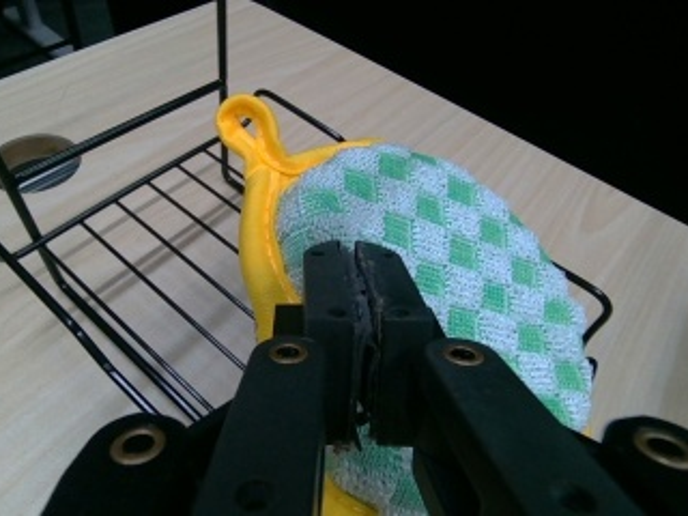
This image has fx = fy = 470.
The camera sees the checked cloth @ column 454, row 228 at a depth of 153 mm.
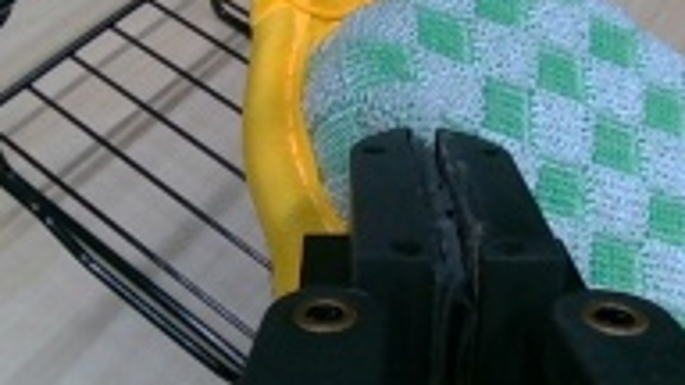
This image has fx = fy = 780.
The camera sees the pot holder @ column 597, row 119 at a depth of 146 mm.
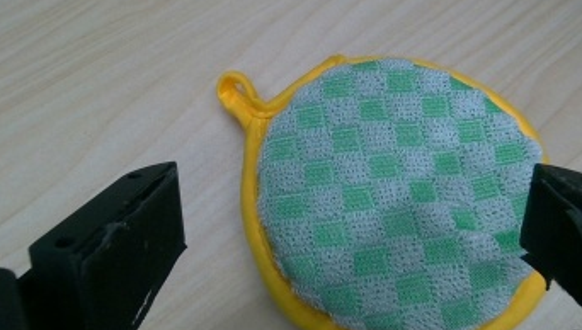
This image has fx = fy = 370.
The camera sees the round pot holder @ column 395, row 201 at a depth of 128 mm.
